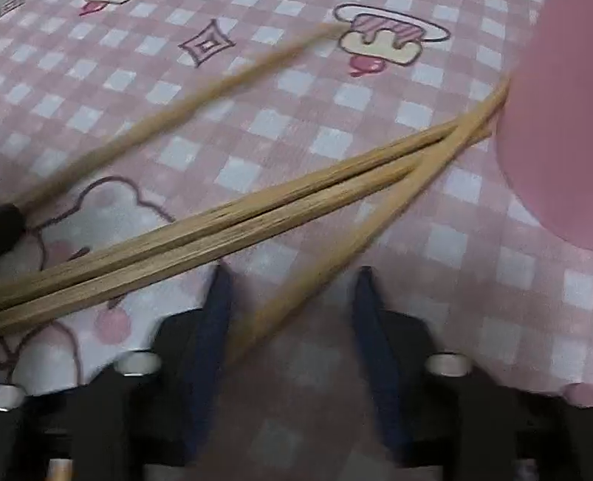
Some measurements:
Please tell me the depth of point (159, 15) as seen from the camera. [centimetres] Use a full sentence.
Point (159, 15) appears at a camera distance of 19.5 centimetres.
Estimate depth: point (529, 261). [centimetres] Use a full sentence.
In this image, the depth of point (529, 261) is roughly 13.1 centimetres.
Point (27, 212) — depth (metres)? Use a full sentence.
Relative to the camera, point (27, 212) sits at a depth of 0.144 metres.
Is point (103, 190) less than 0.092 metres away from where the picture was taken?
no
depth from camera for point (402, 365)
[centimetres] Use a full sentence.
Point (402, 365) has a depth from the camera of 8.4 centimetres.
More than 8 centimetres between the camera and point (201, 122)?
yes
